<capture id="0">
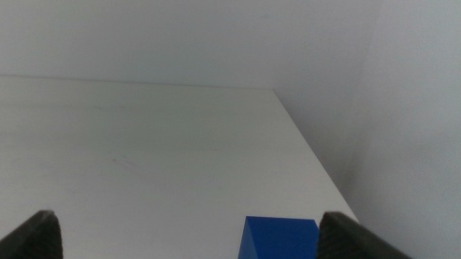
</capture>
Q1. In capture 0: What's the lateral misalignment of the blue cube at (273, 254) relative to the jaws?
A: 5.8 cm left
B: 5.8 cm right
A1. B: 5.8 cm right

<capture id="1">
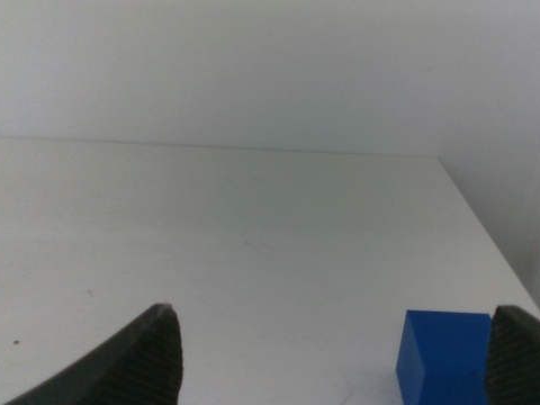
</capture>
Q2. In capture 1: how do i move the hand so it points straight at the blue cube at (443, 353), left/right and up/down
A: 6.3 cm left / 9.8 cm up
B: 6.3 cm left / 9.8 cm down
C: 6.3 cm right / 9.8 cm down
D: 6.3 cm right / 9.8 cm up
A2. C: 6.3 cm right / 9.8 cm down

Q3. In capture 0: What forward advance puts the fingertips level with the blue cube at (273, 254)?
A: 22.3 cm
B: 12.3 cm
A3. B: 12.3 cm

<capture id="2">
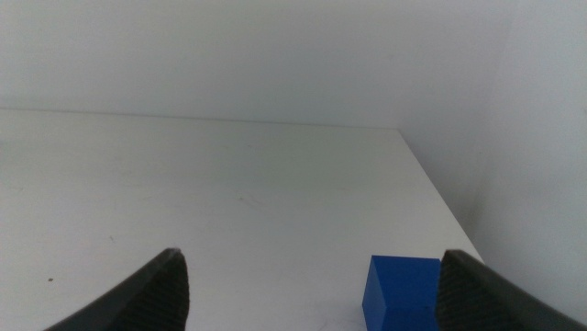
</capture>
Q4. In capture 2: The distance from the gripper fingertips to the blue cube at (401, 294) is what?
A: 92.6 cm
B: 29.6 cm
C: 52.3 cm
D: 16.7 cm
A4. D: 16.7 cm

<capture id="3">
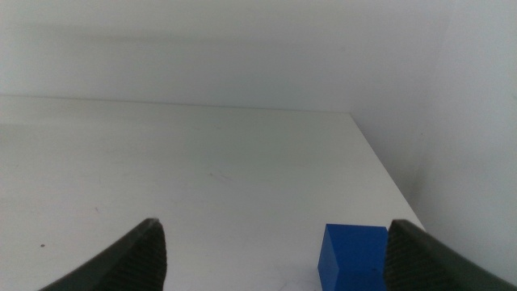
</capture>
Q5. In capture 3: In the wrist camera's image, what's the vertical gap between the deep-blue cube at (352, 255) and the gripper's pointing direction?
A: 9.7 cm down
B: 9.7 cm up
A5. A: 9.7 cm down

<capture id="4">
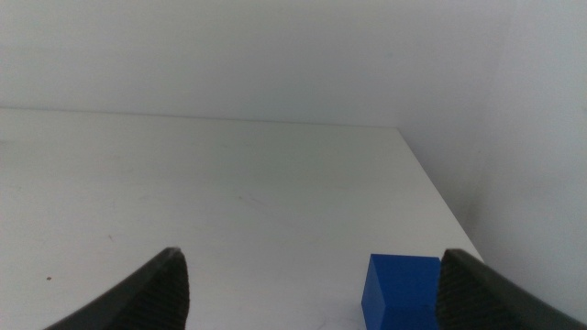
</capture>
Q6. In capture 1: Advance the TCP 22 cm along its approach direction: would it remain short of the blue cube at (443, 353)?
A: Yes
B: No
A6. B: No

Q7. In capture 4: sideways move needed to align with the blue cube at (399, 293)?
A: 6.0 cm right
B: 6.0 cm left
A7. A: 6.0 cm right

